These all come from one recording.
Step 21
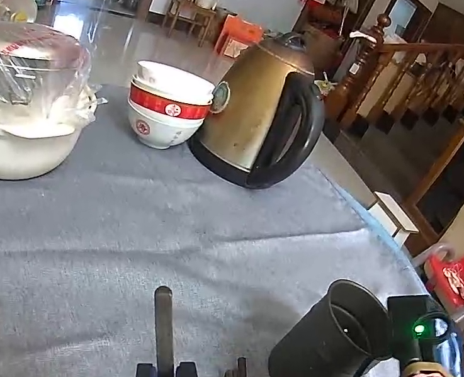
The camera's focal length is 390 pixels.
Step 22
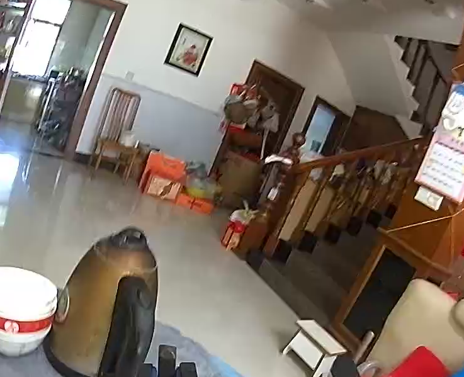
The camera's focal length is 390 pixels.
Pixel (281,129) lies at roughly 225.7 in from the camera.
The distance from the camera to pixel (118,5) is 161.2 in.
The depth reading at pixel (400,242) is 86.5 in.
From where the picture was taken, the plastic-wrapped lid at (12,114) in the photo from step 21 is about 12.8 in away.
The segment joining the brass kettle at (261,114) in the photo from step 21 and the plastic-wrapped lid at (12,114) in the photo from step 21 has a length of 12.9 in.
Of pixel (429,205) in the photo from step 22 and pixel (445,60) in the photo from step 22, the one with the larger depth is pixel (445,60) in the photo from step 22.
